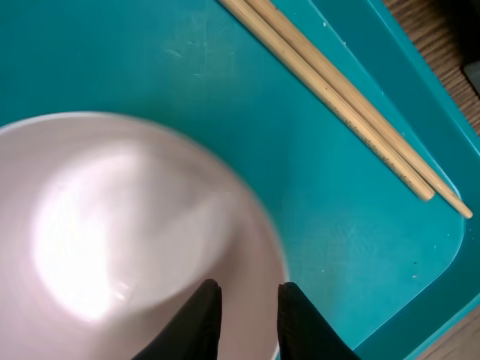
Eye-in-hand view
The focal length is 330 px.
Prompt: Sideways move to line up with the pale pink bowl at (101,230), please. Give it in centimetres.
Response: Should be 6.4 centimeters left.

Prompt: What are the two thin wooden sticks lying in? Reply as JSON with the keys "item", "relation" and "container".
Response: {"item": "two thin wooden sticks", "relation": "in", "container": "teal tray"}

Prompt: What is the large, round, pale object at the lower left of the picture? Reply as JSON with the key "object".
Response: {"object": "bowl"}

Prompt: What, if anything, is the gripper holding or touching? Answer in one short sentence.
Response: The gripper's open fingers are on either side of the pale bowl's rim, but it isn't clearly gripping it.

